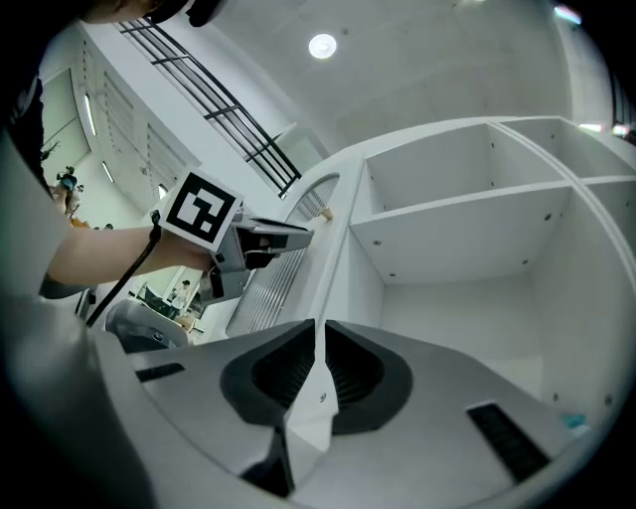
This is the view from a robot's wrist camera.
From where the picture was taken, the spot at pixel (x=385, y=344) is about 3 inches away.
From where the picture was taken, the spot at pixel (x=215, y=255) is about 5 inches away.
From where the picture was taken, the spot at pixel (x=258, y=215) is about 68 inches away.
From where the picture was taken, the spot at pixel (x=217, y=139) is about 52 inches away.
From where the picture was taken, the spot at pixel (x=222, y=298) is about 7 inches away.
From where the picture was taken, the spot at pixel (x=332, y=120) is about 136 inches away.
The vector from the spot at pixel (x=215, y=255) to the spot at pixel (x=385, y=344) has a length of 7 inches.
